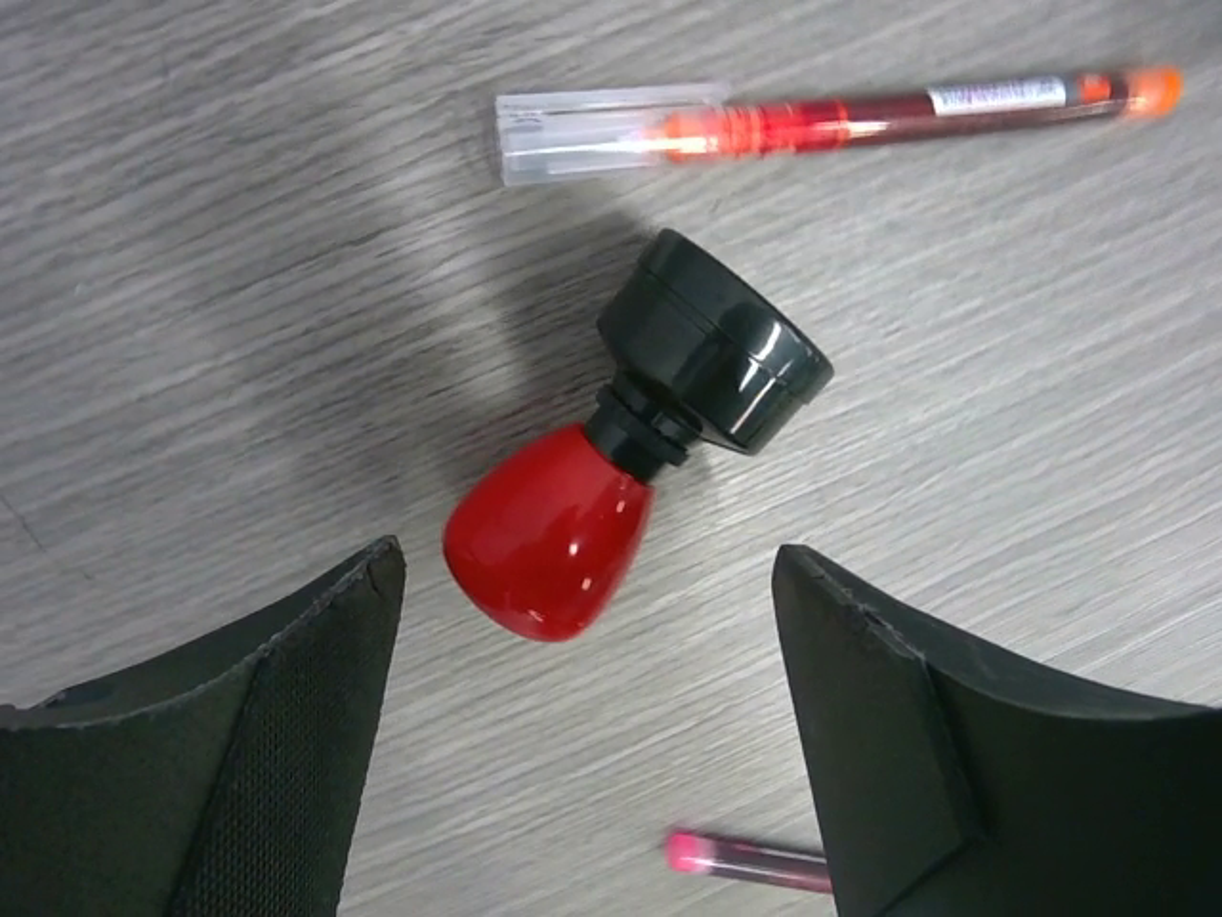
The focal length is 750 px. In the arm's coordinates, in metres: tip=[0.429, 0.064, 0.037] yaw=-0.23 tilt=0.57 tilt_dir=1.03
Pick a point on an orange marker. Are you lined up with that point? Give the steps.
Orange marker: pixel (558, 134)
Spot straight below the gripper: (596, 554)
Error right in the image ~ -0.005 m
Error up in the image ~ 0.077 m
Image right, in the arm's axes = (cos(yaw), sin(yaw)) = (cos(-0.23), sin(-0.23)) = (0.974, -0.228)
Image up, in the arm's axes = (-sin(yaw), cos(yaw)) = (0.228, 0.974)
Move = error right * image right + error up * image up = -0.005 * (0.974, -0.228) + 0.077 * (0.228, 0.974) = (0.013, 0.076) m
Goal = tip + move = (0.429, 0.064) + (0.013, 0.076) = (0.442, 0.140) m
Distance to move = sqrt(0.013**2 + 0.076**2) = 0.077 m
Lined up (within 0.02 m)? 0.077 >= 0.02, so no
